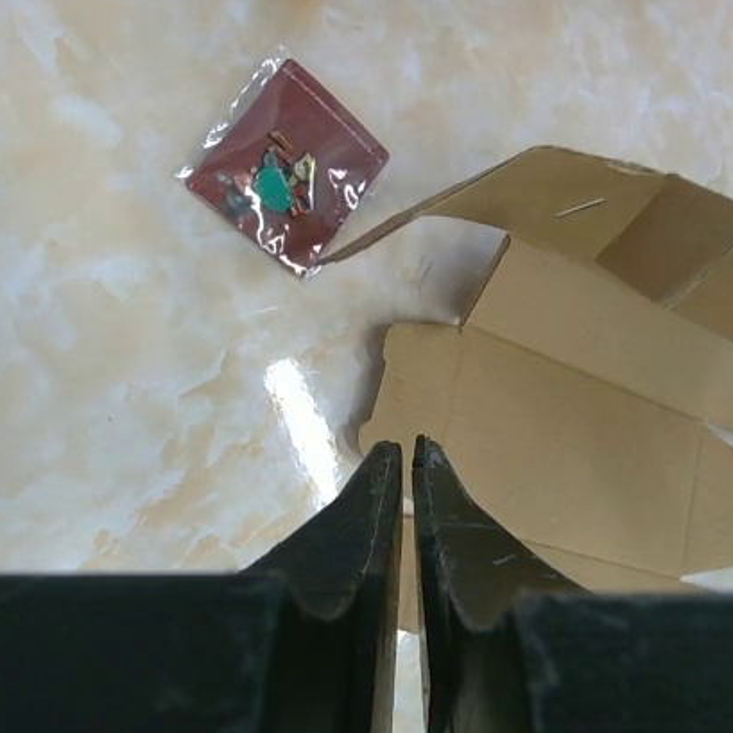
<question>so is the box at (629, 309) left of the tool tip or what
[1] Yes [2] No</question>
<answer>2</answer>
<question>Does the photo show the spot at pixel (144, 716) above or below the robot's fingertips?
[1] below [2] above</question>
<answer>1</answer>
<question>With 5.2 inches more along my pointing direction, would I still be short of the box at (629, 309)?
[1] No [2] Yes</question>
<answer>2</answer>
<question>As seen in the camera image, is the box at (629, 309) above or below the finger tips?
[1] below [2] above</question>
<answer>2</answer>
